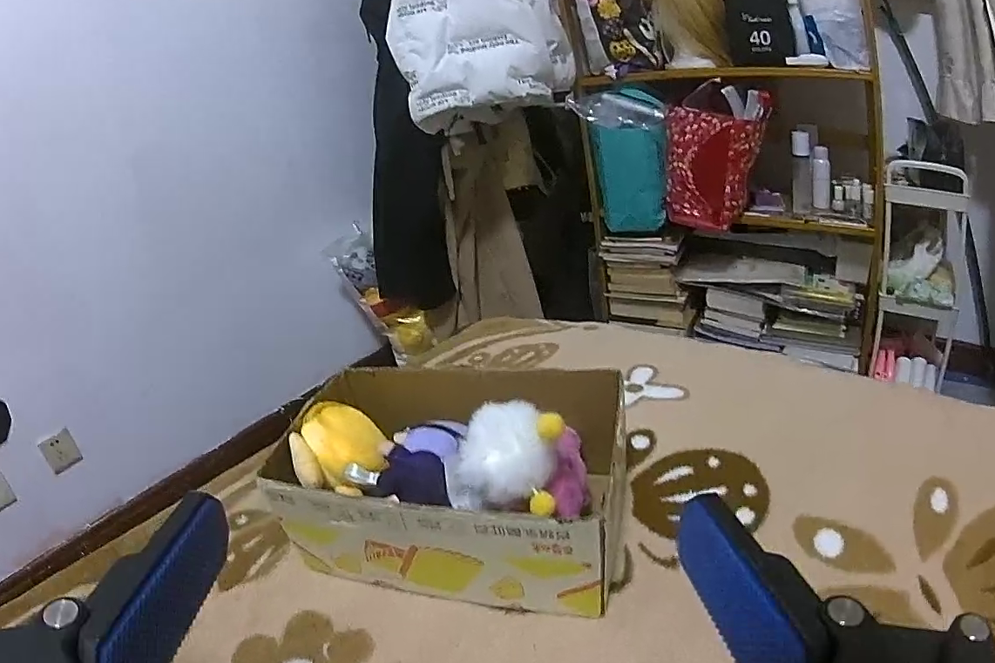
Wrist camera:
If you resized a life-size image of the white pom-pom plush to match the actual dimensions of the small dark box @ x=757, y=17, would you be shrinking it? No
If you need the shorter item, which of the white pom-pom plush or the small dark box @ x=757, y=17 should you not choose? The small dark box
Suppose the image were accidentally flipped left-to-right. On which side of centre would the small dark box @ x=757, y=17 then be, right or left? Left
